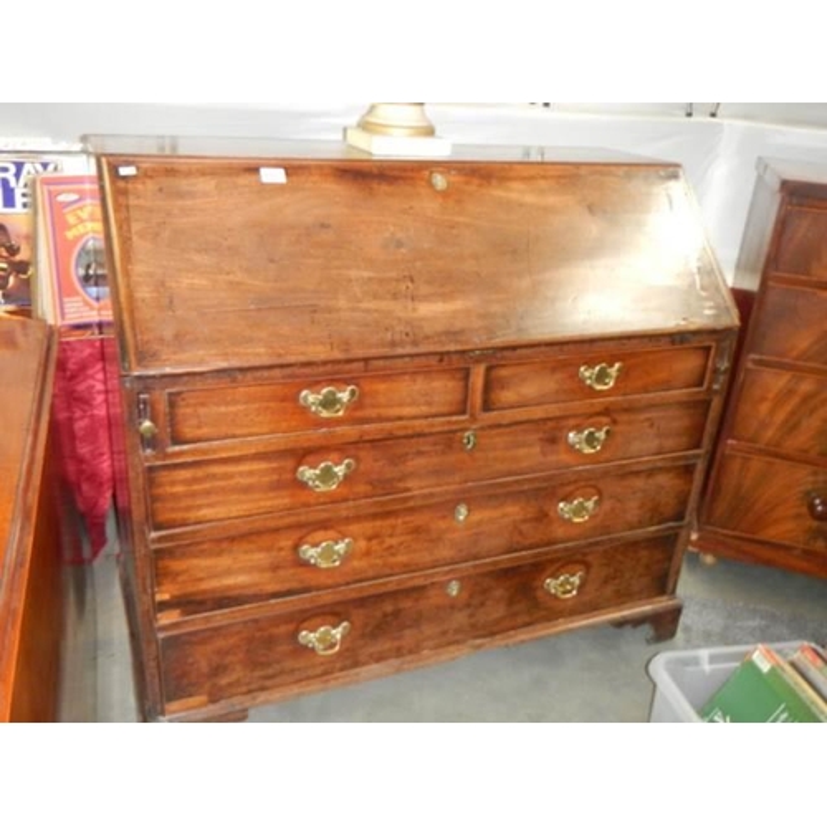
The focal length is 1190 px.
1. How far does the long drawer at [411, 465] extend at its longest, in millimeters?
976 mm.
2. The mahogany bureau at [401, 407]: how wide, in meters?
1.109 m.
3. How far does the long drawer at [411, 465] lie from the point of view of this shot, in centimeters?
209.1 cm.
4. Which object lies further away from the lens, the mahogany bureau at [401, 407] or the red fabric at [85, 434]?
The red fabric.
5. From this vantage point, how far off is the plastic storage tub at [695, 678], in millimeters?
2207 mm.
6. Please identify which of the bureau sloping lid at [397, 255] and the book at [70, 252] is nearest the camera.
The bureau sloping lid.
